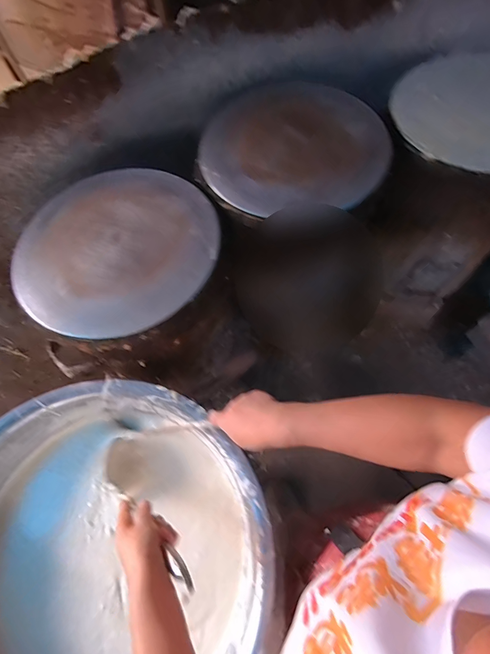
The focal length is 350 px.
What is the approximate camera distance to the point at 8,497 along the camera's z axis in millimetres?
644

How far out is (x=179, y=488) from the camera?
653 millimetres

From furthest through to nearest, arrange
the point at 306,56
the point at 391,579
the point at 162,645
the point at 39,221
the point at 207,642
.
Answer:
1. the point at 306,56
2. the point at 39,221
3. the point at 207,642
4. the point at 162,645
5. the point at 391,579

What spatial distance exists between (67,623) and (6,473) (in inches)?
10.74

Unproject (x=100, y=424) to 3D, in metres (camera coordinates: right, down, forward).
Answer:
(-0.290, 0.195, 0.693)

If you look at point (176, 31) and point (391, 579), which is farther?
point (176, 31)

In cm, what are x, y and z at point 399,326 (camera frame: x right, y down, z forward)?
(61.5, -0.3, 137.6)

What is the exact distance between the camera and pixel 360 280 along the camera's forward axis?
1.068m

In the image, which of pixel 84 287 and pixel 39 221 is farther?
pixel 39 221

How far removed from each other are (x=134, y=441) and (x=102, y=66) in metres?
0.751

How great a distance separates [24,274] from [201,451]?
459 millimetres

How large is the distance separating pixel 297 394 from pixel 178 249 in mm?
932

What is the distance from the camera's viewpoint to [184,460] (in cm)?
67.0

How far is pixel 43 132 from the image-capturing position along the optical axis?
74.4 cm

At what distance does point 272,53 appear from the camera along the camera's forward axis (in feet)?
2.718

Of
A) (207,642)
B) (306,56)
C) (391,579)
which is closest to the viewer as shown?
(391,579)

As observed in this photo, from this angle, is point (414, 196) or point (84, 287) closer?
point (84, 287)

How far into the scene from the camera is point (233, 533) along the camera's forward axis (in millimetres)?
621

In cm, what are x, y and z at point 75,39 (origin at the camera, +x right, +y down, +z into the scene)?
(-49.3, -83.6, 100.4)

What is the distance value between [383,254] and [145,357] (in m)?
0.705

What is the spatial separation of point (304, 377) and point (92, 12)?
51.28 inches

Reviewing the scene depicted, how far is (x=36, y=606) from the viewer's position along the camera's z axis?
0.586 meters

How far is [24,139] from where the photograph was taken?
73.4 cm
